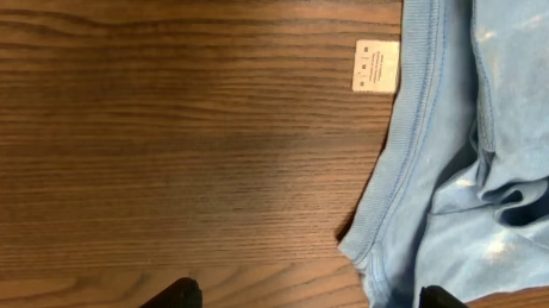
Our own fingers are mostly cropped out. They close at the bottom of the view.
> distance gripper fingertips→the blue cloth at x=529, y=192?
19.7 cm
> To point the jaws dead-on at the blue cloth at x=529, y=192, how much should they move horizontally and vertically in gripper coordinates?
13.5 cm right, 4.9 cm down
